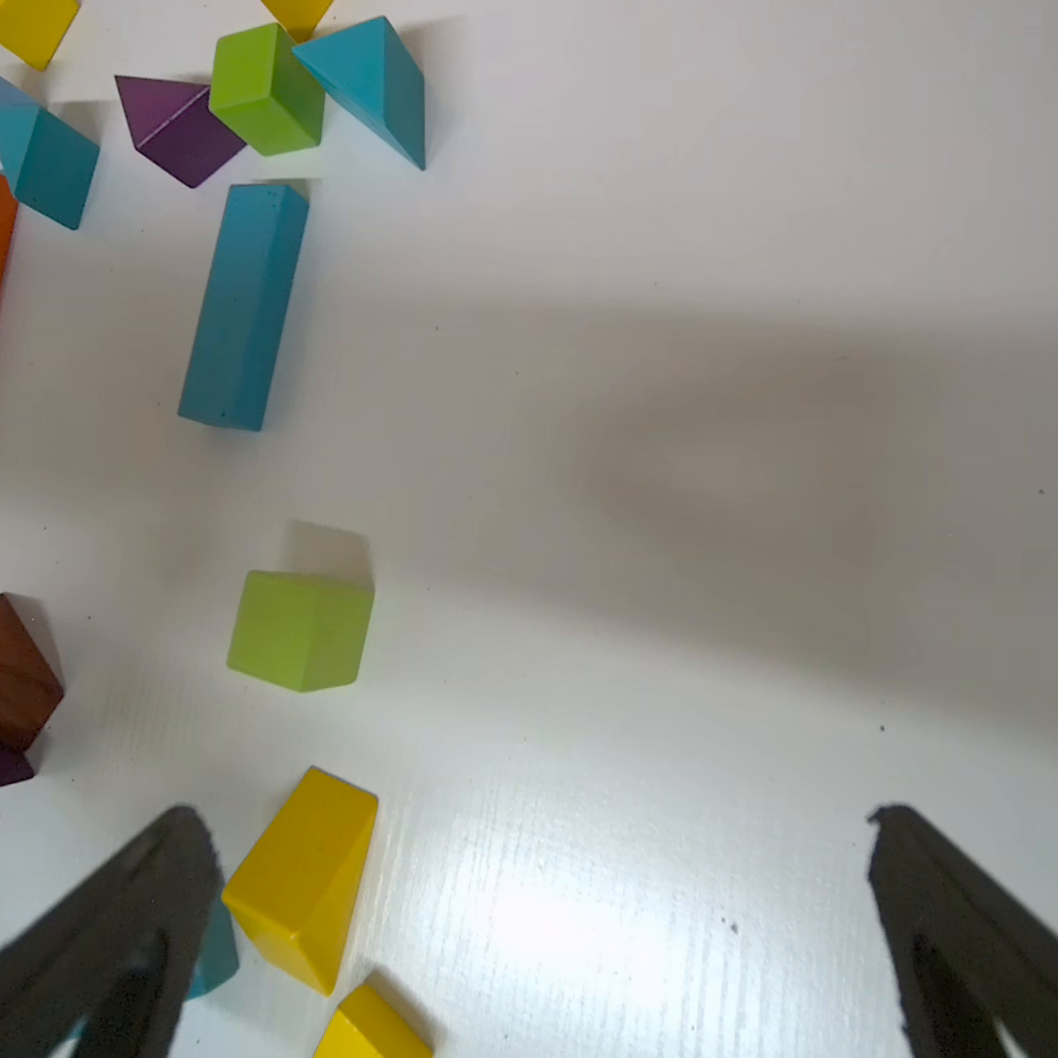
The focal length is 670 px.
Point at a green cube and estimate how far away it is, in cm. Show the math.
Position in the image: (304, 615)
Edges: (237, 618), (362, 646)
Size in pixels = sqrt((362 - 237)^2 + (646 - 618)^2) = 128 px
Actual size ≈ 4.0 cm
Depth = focal length * actual size / size in pixels = 670 * 4.0 / 128 = 20.9 cm
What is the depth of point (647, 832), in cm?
19.1
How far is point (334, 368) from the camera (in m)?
0.252
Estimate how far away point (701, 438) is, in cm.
20.5
